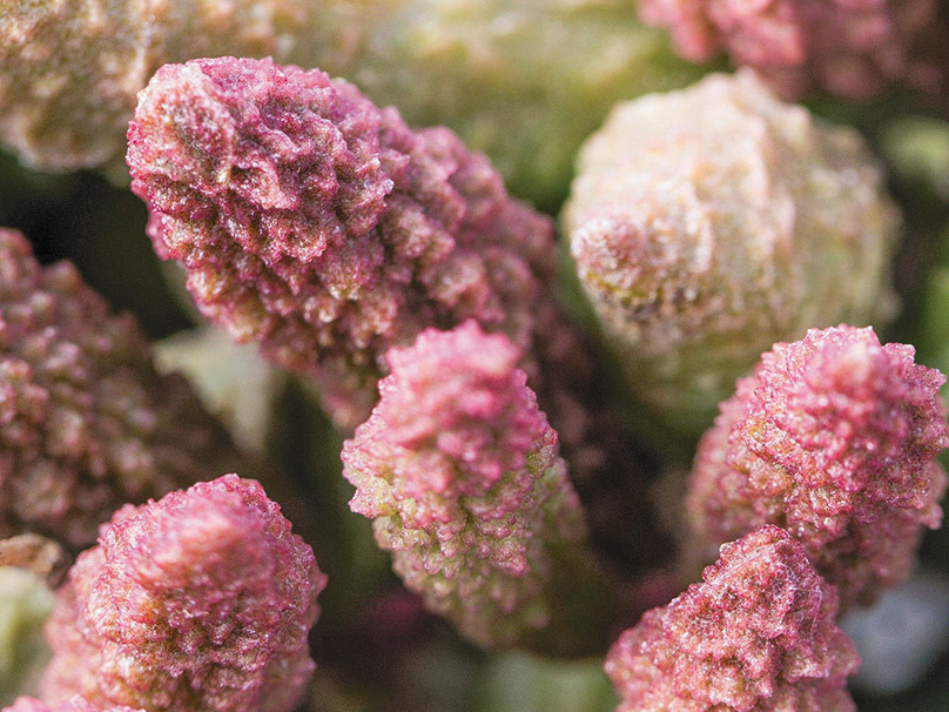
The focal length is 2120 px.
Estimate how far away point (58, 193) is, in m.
0.098
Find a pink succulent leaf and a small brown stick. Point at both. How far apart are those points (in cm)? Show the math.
Pink succulent leaf: pixel (328, 220), depth: about 7.7 cm
Small brown stick: pixel (18, 556), depth: about 8.2 cm
Gap in the image plane: about 1.8 cm
Depth gap = 8.2 - 7.7 = 0.5 cm
Total distance = sqrt(gap in the image plane^2 + depth gap^2) = sqrt(1.8^2 + 0.5^2) = 1.9 cm
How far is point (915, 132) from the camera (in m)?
0.105
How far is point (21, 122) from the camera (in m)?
0.084
